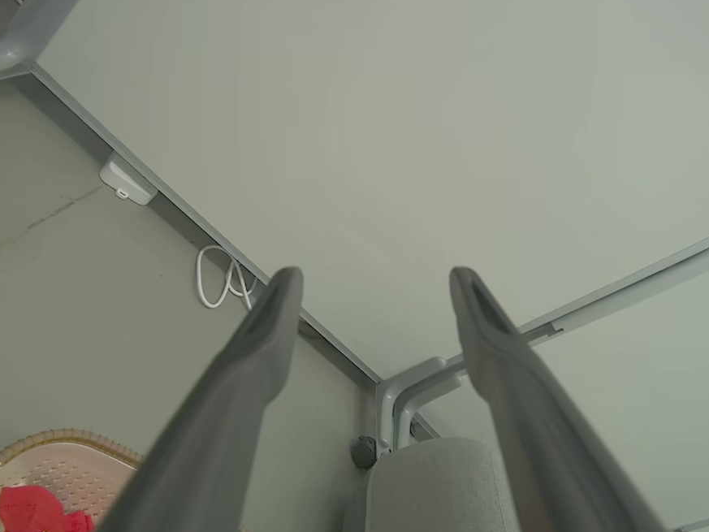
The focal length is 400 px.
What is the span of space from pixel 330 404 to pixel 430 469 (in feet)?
1.068

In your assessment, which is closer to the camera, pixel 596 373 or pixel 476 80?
pixel 476 80

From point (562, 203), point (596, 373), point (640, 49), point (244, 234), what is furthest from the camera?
point (596, 373)

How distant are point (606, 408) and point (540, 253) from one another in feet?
1.833

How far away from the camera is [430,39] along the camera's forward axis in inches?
22.30

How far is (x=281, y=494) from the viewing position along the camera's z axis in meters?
0.711

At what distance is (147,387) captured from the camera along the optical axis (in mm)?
624

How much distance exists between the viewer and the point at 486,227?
0.733 m

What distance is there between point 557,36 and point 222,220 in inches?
25.58

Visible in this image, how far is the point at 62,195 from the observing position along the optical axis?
0.668 meters

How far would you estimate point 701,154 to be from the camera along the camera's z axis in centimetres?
60.8

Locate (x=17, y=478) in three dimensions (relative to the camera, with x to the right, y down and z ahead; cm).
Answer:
(-32.2, 20.4, 39.6)

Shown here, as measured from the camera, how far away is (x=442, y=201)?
0.711 m

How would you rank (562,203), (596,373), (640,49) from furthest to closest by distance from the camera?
(596,373)
(562,203)
(640,49)

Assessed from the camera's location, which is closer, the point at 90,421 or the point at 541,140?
the point at 90,421

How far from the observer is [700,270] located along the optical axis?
2.310 ft

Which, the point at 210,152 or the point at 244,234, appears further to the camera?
the point at 244,234

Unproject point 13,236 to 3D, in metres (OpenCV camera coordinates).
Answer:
(-0.475, -0.041, 0.577)

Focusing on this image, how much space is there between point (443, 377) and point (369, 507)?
1.268 ft

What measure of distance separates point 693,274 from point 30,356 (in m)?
1.098

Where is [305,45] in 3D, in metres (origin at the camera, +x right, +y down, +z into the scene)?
(-0.073, -0.334, 0.590)

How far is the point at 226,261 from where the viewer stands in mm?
894

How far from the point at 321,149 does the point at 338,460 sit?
2.090 feet
